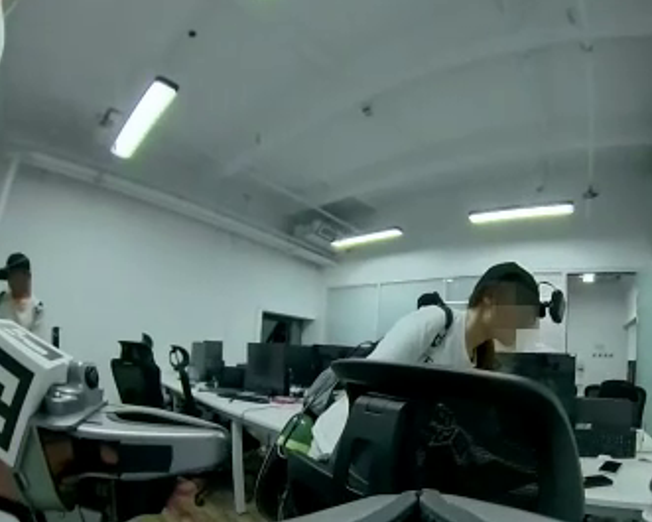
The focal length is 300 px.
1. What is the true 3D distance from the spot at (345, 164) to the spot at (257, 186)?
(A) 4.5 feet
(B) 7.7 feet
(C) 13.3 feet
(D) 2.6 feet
(A)
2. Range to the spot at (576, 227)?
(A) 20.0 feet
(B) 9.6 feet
(B)
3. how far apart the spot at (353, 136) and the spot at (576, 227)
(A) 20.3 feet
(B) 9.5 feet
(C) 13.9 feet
(B)
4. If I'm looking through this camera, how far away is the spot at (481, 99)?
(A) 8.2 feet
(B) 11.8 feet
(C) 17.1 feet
(A)
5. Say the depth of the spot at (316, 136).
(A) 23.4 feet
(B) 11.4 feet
(B)
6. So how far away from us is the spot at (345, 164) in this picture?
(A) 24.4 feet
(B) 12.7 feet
(B)
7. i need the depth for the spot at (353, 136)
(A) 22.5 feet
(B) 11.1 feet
(B)
